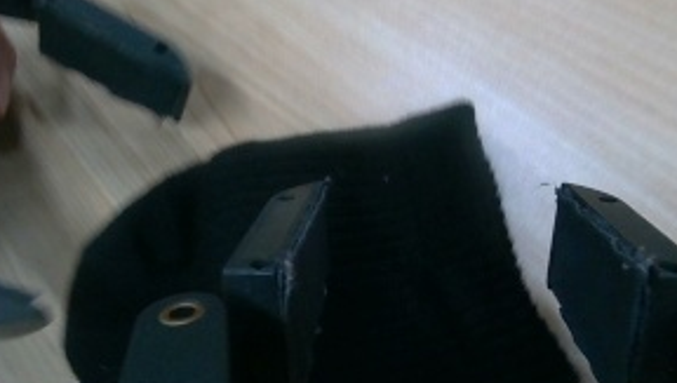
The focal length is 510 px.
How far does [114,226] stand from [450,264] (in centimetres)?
8.3

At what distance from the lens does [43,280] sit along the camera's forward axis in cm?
14.9

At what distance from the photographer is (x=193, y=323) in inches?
2.54

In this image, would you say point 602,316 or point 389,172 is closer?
point 602,316

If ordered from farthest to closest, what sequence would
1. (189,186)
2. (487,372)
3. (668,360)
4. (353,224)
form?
(189,186)
(353,224)
(487,372)
(668,360)

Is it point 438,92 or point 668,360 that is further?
point 438,92

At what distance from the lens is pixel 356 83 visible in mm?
155

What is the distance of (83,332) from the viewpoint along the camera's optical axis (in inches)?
4.58

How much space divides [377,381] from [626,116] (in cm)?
9.6

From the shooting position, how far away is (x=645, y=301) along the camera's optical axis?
0.209ft

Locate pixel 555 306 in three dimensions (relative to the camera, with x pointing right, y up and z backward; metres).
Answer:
(0.048, -0.025, -0.108)

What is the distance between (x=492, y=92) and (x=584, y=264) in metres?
0.074

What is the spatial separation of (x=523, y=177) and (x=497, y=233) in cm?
2.2

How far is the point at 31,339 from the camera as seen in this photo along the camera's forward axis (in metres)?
0.142

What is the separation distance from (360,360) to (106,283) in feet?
0.207

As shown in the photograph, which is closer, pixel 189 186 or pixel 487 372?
pixel 487 372

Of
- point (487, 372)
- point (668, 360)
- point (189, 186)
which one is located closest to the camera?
point (668, 360)

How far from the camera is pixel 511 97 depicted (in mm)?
141

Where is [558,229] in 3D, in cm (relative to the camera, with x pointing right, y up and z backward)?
(4.1, -0.7, -9.2)

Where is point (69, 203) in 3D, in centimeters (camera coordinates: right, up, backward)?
(-7.9, -0.4, -15.9)

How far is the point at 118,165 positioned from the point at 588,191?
134 mm

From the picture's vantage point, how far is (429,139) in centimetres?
12.5

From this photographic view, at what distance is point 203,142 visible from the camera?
159 millimetres
